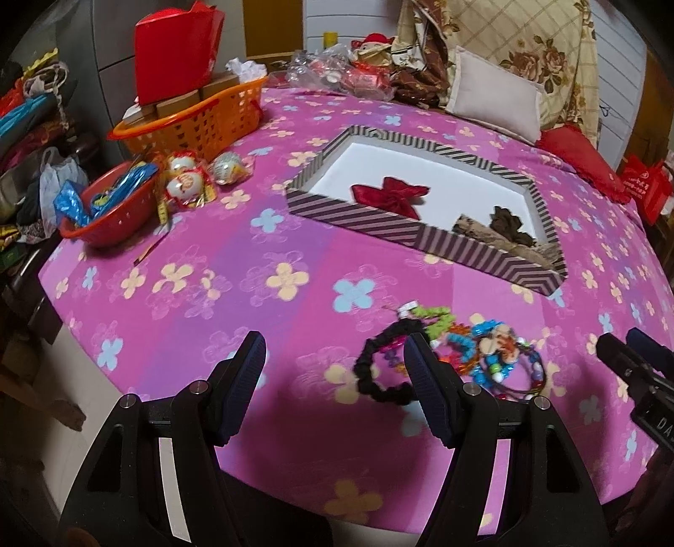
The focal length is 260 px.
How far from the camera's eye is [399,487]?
12.7 centimetres

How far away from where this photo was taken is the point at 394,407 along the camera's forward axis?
0.539ft

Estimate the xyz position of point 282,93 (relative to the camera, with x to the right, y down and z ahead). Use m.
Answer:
(-0.157, -0.557, 0.644)

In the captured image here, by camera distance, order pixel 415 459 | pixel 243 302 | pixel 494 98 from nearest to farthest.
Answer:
pixel 415 459 → pixel 243 302 → pixel 494 98

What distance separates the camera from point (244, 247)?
0.854ft

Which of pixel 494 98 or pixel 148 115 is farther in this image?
pixel 494 98

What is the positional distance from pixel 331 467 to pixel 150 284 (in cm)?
24.4

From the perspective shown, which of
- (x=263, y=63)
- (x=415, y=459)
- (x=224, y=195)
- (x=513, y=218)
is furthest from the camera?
(x=263, y=63)

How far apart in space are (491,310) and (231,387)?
230mm

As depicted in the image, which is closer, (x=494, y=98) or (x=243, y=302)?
(x=243, y=302)

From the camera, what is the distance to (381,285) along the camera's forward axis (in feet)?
0.76

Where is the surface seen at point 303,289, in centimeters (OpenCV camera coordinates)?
(-2.7, 1.3, 22.8)

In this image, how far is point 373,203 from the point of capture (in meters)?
0.26

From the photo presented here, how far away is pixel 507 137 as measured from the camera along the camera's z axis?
542 millimetres

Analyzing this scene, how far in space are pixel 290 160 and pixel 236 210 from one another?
0.425 ft

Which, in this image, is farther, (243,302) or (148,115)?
(148,115)

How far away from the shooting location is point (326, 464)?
0.14 meters

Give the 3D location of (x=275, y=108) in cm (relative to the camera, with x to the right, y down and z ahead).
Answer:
(-14.5, -41.9, 54.5)

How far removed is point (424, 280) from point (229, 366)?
0.20 metres

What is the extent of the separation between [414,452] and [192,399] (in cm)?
15.1

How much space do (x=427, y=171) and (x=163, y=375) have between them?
0.42 meters

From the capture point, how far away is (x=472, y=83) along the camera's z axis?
2.247 ft

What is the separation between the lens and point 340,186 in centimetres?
32.6
